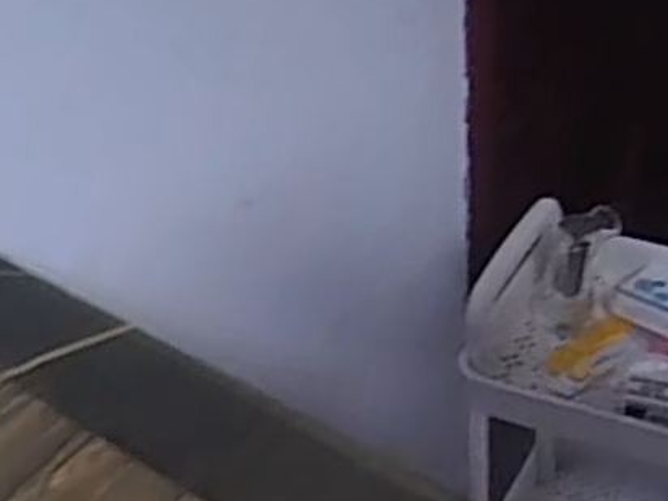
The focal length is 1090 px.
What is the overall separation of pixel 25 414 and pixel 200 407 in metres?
0.09

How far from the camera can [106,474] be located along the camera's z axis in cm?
51.4

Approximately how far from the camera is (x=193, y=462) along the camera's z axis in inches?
20.44

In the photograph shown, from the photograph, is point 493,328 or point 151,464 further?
point 493,328

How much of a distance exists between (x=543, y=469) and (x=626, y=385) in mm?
318

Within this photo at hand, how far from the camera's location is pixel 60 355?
59.1 cm

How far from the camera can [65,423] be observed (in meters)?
0.55

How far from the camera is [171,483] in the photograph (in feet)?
1.67

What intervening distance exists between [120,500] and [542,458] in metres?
0.78

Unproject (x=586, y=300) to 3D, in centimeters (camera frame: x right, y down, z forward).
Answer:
(23.0, 4.6, 98.9)

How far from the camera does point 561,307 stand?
39.37 inches

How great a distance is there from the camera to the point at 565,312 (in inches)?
39.18

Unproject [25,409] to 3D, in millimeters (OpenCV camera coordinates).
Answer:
(-157, 81, 557)

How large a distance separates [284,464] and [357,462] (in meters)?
0.03

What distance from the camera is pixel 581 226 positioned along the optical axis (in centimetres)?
90.3

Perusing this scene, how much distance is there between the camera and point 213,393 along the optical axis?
561 millimetres

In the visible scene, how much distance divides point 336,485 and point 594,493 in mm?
740

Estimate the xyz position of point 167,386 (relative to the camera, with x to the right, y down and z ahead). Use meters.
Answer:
(-0.086, 0.071, 0.569)

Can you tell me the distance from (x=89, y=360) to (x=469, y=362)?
1.320 feet
